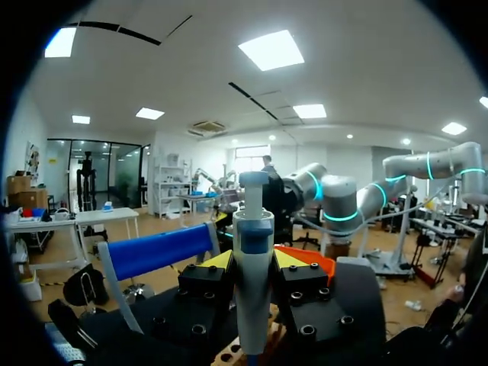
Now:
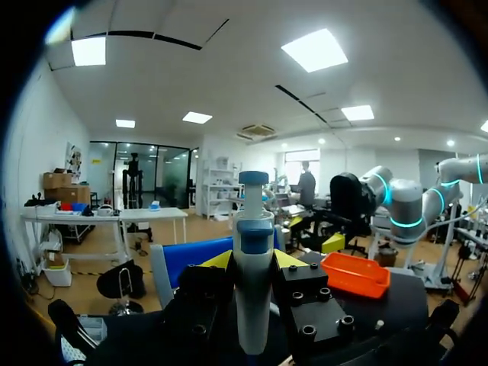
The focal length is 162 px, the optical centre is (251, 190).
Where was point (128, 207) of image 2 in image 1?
[83, 209]
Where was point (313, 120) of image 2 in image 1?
[263, 117]
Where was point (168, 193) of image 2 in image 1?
[120, 192]
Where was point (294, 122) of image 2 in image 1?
[245, 119]
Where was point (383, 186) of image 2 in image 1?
[313, 182]
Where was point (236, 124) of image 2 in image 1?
[188, 120]
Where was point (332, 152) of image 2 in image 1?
[283, 148]
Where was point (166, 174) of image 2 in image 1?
[119, 172]
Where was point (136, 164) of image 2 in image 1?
[89, 163]
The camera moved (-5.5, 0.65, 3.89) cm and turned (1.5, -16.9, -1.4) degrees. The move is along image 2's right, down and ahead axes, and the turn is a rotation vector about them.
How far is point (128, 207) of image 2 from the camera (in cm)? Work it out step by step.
Match in image 1: (83, 209)
Lens distortion: too large to triangulate
Depth by eye ≈ 237.4 cm
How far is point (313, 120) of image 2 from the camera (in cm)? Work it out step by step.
Match in image 1: (263, 117)
Lens distortion: too large to triangulate
Depth by eye ≈ 328.1 cm
